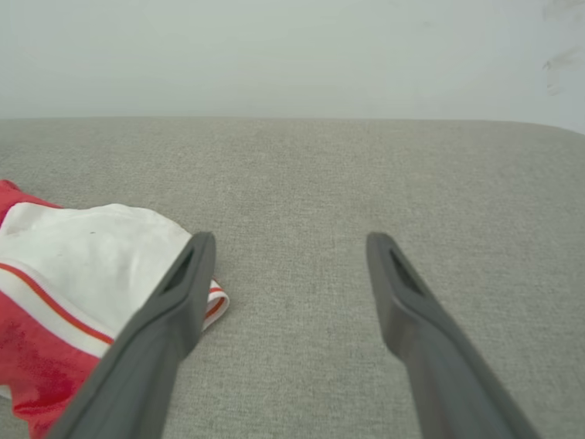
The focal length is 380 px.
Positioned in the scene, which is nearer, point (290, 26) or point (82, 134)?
point (82, 134)

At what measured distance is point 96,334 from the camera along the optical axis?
184 millimetres

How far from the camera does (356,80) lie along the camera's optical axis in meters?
0.60

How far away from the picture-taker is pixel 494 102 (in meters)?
0.61

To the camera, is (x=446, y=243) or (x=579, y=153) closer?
(x=446, y=243)

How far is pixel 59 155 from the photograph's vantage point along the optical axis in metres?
0.39

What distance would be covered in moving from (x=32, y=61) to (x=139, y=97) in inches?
7.30

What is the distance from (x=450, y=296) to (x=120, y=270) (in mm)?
203

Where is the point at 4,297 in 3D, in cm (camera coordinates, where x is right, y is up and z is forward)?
(-13.3, -3.6, 16.8)

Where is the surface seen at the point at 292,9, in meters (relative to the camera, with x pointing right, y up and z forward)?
(0.000, 0.305, 0.546)

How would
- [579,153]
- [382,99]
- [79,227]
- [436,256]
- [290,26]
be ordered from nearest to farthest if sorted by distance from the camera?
[79,227] → [436,256] → [579,153] → [290,26] → [382,99]

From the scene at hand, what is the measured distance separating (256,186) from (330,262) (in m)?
0.11

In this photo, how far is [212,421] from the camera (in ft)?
0.63

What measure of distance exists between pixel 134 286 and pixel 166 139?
249 millimetres

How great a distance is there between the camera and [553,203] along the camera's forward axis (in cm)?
32.1

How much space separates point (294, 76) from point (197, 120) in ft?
0.69

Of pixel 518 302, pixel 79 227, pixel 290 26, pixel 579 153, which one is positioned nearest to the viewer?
pixel 79 227

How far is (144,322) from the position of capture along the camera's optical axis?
76 millimetres

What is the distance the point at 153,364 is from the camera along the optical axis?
6.9 centimetres

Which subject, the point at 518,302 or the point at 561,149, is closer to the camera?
the point at 518,302

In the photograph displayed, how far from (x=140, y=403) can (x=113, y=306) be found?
151mm

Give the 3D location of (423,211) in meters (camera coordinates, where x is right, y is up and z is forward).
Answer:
(0.106, 0.007, 0.309)

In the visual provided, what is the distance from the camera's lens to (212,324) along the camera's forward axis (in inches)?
9.09
